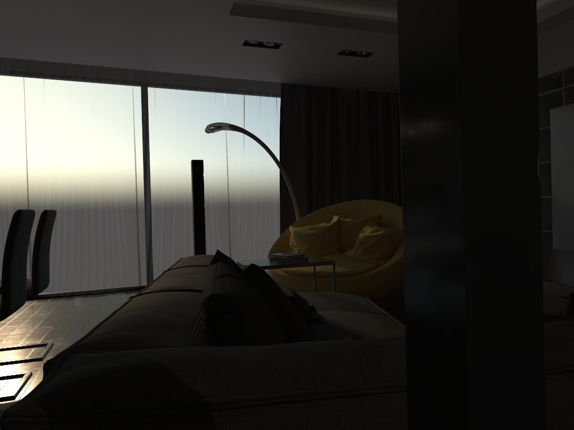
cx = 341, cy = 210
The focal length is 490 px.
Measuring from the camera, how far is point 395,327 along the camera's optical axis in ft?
6.99

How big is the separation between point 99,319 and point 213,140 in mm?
2766

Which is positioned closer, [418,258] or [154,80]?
[418,258]

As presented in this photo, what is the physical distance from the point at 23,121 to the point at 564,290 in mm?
5540

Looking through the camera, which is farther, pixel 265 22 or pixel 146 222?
pixel 146 222

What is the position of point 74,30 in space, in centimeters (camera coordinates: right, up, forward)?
(-228, 154, 422)

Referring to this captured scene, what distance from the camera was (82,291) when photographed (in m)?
5.58

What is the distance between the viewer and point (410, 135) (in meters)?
0.43

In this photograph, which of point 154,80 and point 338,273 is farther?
point 154,80

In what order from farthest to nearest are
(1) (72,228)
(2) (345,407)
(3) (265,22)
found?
(1) (72,228)
(3) (265,22)
(2) (345,407)

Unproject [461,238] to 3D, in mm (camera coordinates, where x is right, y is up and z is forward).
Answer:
(89, -21, 363)

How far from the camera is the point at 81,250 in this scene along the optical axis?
558 cm

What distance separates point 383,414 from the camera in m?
0.74

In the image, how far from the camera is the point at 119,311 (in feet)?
4.48

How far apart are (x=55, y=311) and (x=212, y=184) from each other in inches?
89.2

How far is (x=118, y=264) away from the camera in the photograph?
579cm

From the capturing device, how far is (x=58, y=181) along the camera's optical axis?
549 centimetres

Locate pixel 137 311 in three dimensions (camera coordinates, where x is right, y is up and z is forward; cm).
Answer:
(-53, -26, 128)

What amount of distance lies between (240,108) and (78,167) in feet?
6.68

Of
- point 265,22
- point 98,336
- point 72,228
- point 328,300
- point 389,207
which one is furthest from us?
point 72,228

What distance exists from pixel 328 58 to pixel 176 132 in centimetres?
221

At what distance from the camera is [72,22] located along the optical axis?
4.03m

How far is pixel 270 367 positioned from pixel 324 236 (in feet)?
13.4
